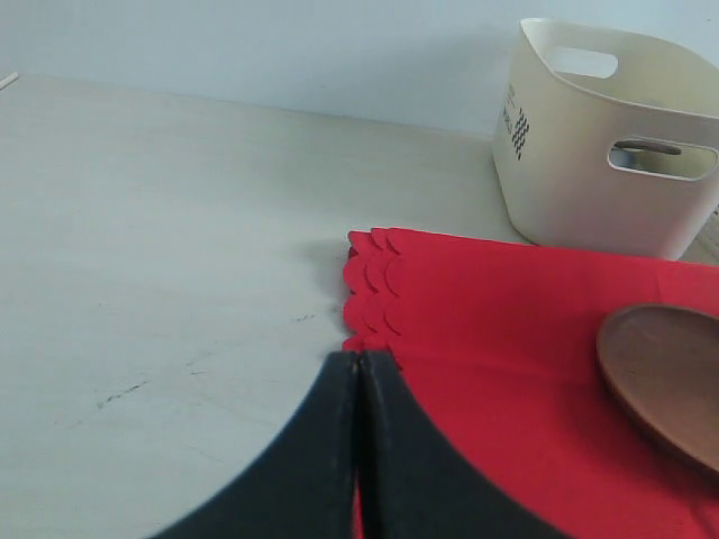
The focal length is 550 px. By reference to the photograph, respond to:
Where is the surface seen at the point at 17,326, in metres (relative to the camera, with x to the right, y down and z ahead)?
(-0.205, 0.049, 0.337)

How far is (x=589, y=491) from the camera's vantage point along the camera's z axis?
0.290 m

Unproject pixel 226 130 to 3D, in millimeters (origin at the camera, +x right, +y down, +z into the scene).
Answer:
(-139, -120, 587)

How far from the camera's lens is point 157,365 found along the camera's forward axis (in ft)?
1.071

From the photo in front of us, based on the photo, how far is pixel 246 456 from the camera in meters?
0.286

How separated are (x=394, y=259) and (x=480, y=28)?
12.72 inches

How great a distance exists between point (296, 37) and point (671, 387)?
48.6 centimetres

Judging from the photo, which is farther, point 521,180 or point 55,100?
point 55,100

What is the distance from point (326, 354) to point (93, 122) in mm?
379

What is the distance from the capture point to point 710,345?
37.9 centimetres

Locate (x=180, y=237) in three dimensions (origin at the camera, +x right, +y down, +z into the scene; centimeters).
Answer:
(-13.7, -0.5, 42.8)

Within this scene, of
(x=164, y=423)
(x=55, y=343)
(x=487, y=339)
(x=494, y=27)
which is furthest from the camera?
(x=494, y=27)

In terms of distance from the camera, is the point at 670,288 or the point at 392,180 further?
the point at 392,180

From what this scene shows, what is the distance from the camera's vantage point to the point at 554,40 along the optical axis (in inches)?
23.08

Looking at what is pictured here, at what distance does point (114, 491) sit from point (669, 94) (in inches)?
23.13

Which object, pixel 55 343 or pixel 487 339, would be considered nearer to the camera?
pixel 55 343

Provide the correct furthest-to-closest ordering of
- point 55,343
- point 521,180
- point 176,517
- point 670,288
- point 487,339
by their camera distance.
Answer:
1. point 521,180
2. point 670,288
3. point 487,339
4. point 55,343
5. point 176,517

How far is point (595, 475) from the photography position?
298 millimetres

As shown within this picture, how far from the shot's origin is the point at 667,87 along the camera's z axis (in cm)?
56.6

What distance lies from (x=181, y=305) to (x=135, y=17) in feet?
1.267

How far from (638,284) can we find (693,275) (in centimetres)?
5.5

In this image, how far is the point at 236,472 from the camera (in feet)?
0.915

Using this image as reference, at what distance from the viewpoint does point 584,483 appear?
29.3 cm
